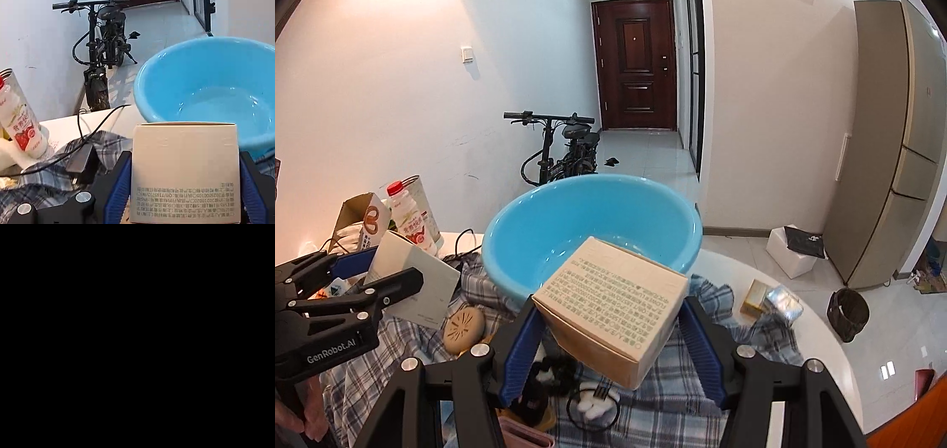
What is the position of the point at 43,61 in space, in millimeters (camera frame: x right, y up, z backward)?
(-623, 304, -1264)

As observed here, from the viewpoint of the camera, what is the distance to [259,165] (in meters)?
0.271

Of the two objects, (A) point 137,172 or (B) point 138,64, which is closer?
(A) point 137,172

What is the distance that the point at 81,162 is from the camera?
35.5 centimetres

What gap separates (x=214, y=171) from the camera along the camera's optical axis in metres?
0.097

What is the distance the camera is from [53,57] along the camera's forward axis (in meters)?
1.409

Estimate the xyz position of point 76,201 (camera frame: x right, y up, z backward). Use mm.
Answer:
(-25, -35, -77)

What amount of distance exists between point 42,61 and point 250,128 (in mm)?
1270

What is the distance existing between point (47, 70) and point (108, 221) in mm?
1414

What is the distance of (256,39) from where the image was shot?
1.364 m

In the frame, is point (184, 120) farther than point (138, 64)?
No

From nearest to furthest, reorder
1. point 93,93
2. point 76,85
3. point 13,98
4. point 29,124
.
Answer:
1. point 13,98
2. point 29,124
3. point 93,93
4. point 76,85

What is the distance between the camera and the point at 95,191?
85 mm

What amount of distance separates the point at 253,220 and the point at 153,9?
3859 millimetres

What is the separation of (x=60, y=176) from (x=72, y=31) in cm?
163.9

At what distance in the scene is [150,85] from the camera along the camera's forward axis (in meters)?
0.363

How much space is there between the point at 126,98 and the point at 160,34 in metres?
1.245

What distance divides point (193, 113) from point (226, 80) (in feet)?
0.377

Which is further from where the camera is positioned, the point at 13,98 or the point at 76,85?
the point at 76,85

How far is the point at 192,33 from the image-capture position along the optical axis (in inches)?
95.59

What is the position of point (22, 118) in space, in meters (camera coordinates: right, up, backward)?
(-0.232, -0.016, -0.382)

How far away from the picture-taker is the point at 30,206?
0.072m

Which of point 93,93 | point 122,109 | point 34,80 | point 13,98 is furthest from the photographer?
point 93,93
